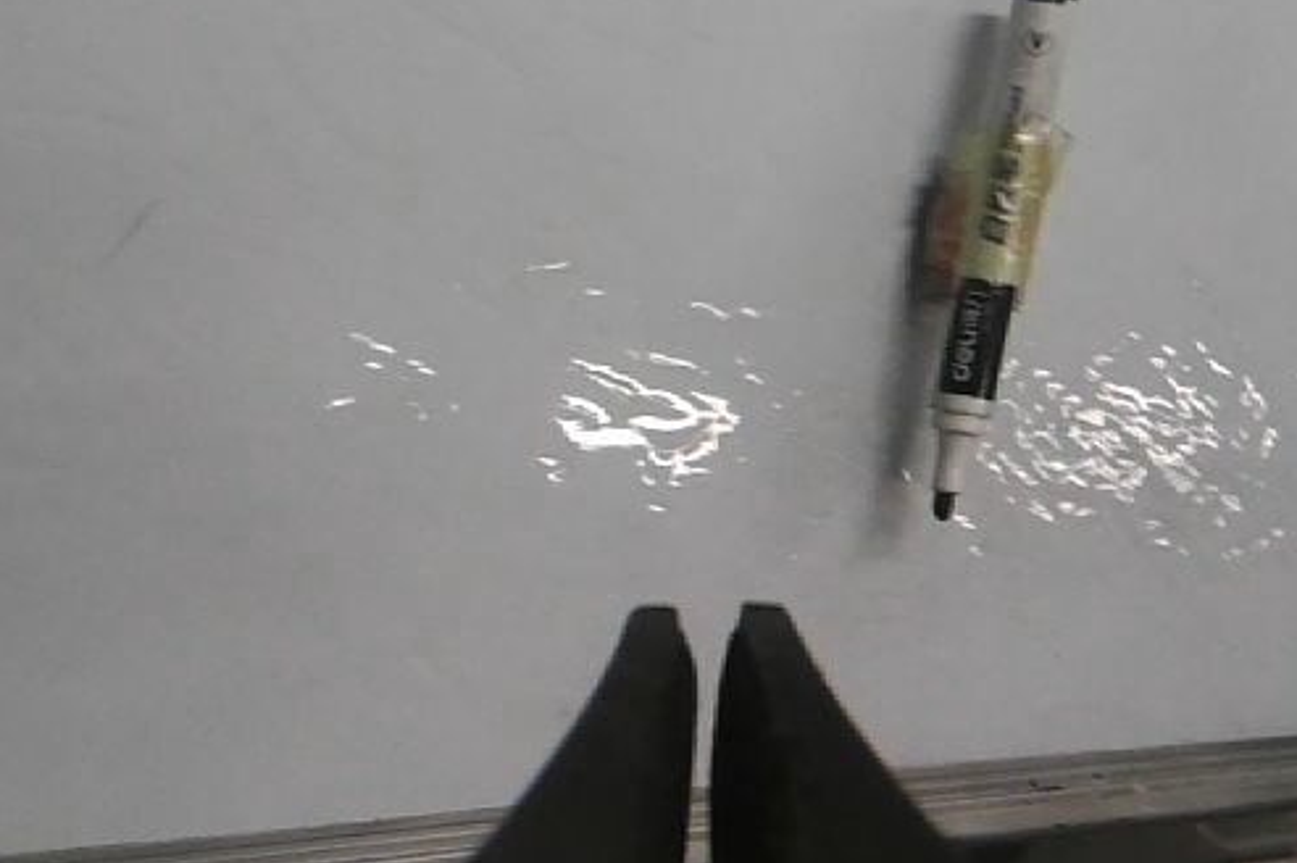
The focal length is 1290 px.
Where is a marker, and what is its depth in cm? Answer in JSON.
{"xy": [1003, 219], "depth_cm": 30.6}
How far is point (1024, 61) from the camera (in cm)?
31.1
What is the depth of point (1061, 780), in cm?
34.4
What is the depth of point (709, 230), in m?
0.308
